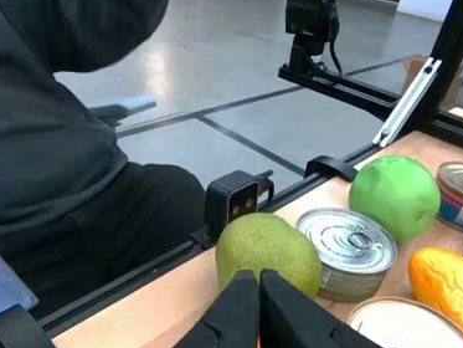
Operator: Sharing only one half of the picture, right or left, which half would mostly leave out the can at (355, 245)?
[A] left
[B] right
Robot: [A] left
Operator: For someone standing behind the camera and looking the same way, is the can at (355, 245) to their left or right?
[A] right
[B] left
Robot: [A] right
